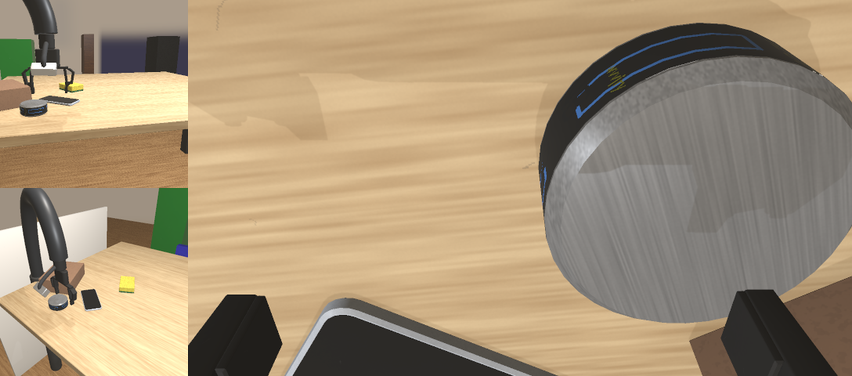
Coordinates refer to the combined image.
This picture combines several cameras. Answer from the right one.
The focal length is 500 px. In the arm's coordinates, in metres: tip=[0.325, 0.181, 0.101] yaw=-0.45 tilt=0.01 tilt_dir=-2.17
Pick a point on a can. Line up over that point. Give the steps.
Can: pixel (695, 173)
Where the gripper would land: (504, 163)
Offset right in the picture ≈ 0.046 m
Offset up in the picture ≈ 0.018 m
Picture right, in the arm's axes = (cos(yaw), sin(yaw)) = (cos(-0.45), sin(-0.45)) = (0.900, -0.435)
Picture up, in the arm's axes = (-sin(yaw), cos(yaw)) = (0.435, 0.900)
Move = offset right × picture right + offset up × picture up = 0.046 × (0.900, -0.435) + 0.018 × (0.435, 0.900) = (0.049, -0.004) m
Target = tip + move = (0.325, 0.181) + (0.049, -0.004) = (0.374, 0.177) m
Distance to move = √(0.049² + (-0.004)²) = 0.049 m
Already lined up (within 0.02 m)? 0.049 ≥ 0.02, so no
